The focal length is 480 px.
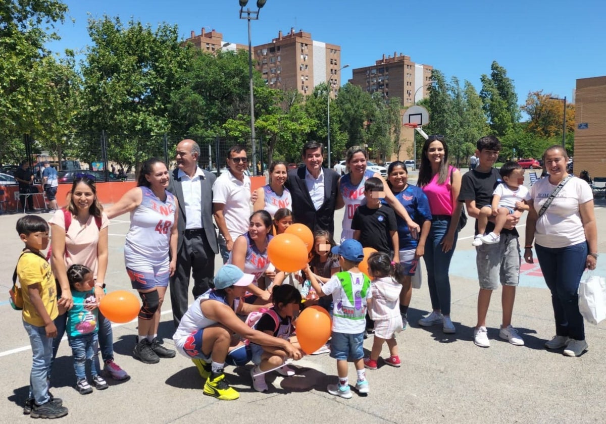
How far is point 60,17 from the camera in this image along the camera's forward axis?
21.1 m

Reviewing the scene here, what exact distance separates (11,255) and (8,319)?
196 inches

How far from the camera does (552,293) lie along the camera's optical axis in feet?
15.1

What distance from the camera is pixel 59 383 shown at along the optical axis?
12.9ft

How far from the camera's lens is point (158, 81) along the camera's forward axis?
107ft

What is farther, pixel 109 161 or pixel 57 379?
pixel 109 161

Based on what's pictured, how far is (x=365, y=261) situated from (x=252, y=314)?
108 centimetres

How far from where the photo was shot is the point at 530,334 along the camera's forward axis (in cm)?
486

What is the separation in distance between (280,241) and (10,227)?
13323 mm

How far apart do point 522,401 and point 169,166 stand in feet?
67.5

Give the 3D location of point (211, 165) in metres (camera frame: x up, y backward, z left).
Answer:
(2.18, -22.28, 4.26)

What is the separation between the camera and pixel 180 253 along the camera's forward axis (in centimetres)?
468

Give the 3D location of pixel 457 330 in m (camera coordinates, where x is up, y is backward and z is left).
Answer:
(-1.26, -5.07, -1.64)

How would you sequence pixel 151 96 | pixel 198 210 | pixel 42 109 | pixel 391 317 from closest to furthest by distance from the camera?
pixel 391 317 < pixel 198 210 < pixel 42 109 < pixel 151 96

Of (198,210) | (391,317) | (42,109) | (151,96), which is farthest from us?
(151,96)

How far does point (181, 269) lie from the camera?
4.72 metres

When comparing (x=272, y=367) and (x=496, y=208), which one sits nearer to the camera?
(x=272, y=367)

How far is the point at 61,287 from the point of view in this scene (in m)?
3.50

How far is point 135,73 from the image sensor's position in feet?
103

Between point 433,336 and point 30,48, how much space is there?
19450mm

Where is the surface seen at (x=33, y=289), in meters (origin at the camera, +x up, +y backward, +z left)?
(-0.52, -3.19, 1.81)

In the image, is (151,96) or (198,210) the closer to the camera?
(198,210)

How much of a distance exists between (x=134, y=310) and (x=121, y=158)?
1906 cm
